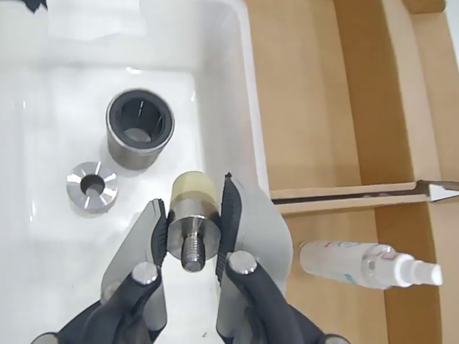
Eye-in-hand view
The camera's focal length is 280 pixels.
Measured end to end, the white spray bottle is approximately 0.134 m.
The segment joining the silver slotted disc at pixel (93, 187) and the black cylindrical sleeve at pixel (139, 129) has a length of 0.071 m.
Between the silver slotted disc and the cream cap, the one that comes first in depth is the cream cap.
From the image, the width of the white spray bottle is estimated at 0.039 m.
